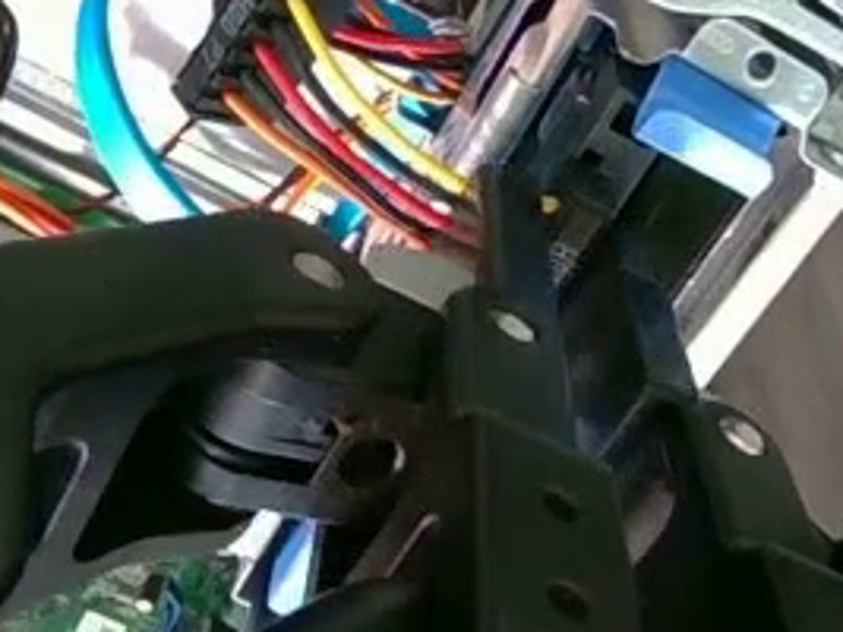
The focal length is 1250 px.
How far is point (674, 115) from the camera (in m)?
0.142
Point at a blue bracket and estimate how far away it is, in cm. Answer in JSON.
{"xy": [693, 121], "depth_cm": 14.2}
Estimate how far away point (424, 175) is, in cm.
15.4
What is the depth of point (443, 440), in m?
0.105
